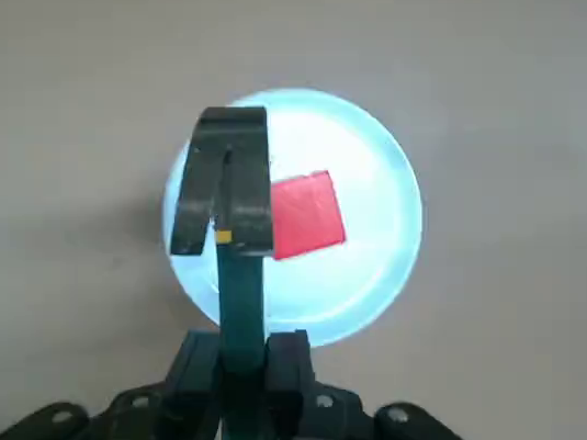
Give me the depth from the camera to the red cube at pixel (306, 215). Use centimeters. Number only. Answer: 27.0
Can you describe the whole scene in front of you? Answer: I'm looking down at a pale bluish-white round plate on a plain greyish-beige surface. A red, roughly square object sits on the plate, and my dark gripper reaches in from the bottom, covering part of the plate. No other separate objects are in view.
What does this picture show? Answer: It shows a black gripper over a pale round plate that has a red, square-looking object on it.
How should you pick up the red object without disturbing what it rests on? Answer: I should close my gripper gently on its opposite sides and lift straight up, without pressing down on the plate.
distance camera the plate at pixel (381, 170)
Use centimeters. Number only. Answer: 32.0
